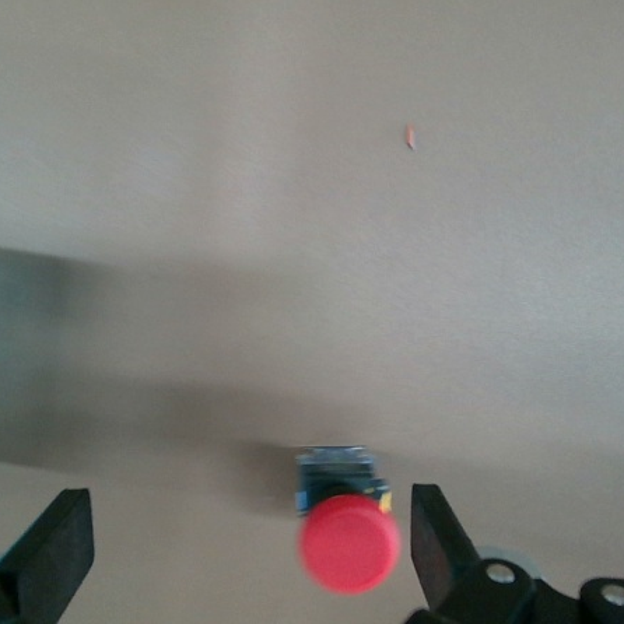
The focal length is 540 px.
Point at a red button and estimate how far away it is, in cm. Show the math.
Pixel: (347, 539)
Opposite edges: (300, 544), (399, 544)
Apparent span = 399 - 300 = 99 px
Actual span ≈ 3.8 cm
Depth = focal length · actual span / apparent span = 540 · 3.8 / 99 = 20.7 cm
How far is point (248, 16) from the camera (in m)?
0.273
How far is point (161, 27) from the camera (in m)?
0.273
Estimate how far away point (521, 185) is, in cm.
27.8
